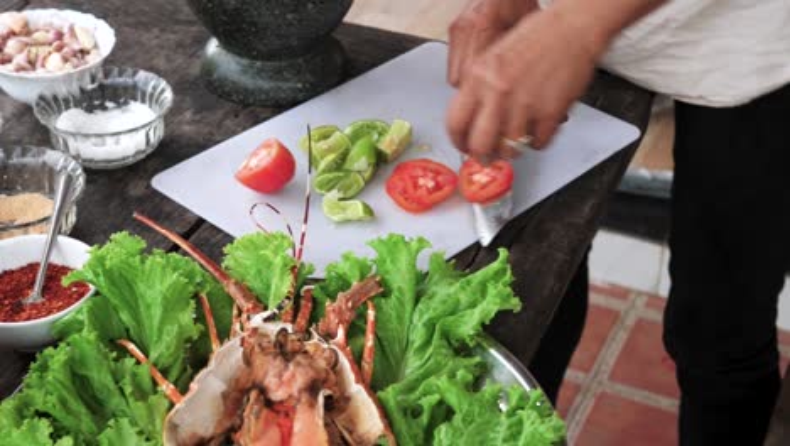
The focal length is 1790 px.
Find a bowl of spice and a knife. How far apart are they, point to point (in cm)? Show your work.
Bowl of spice: pixel (108, 117), depth ≈ 156.1 cm
Knife: pixel (498, 206), depth ≈ 149.0 cm
Gap in the image plane ≈ 34.5 cm
Depth gap = 156.1 - 149.0 = 7.1 cm
Straight-line distance = √(gap in the image plane² + depth gap²) = √(34.5² + 7.1²) = 35.2 cm
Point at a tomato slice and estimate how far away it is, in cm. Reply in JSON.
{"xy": [421, 184], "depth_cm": 149.9}
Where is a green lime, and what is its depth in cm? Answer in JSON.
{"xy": [346, 210], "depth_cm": 148.5}
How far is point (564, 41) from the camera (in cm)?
134.1
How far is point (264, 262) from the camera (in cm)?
132.7
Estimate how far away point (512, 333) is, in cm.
135.4
